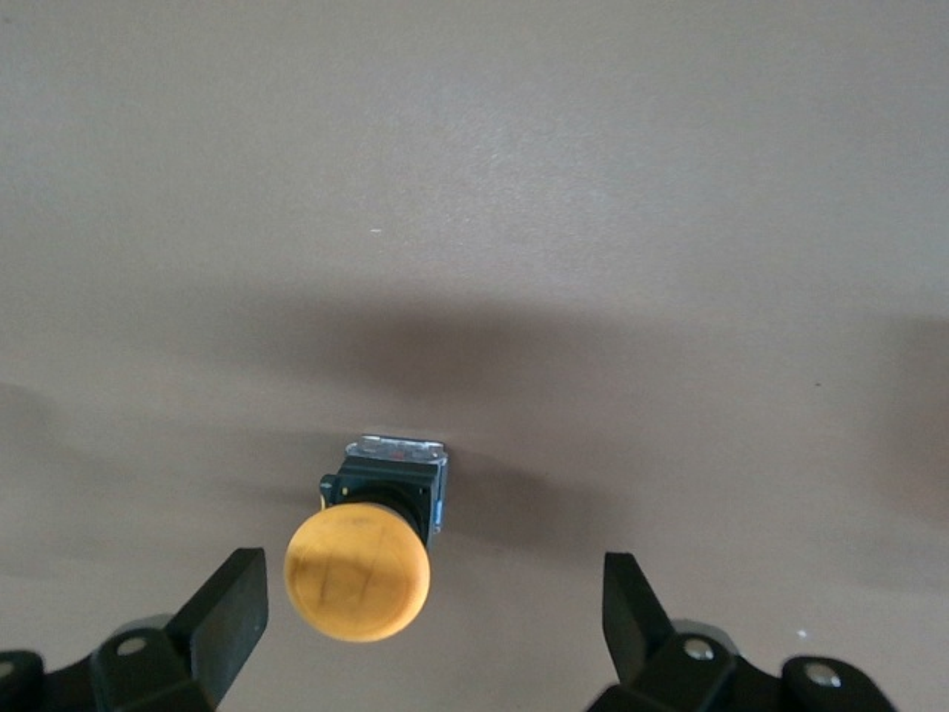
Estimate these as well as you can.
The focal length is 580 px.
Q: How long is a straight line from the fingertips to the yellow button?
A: 26 millimetres
